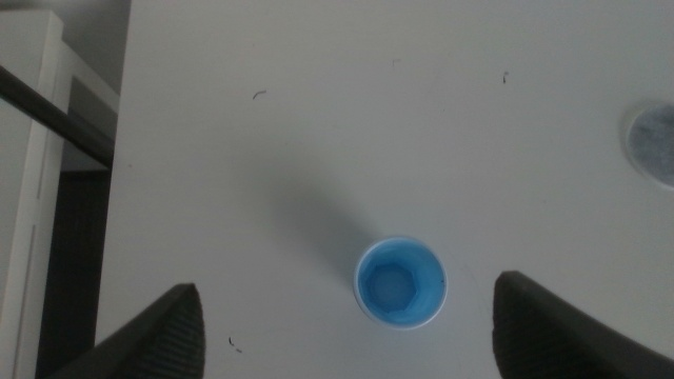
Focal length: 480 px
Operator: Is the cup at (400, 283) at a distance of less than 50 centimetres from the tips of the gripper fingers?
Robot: yes
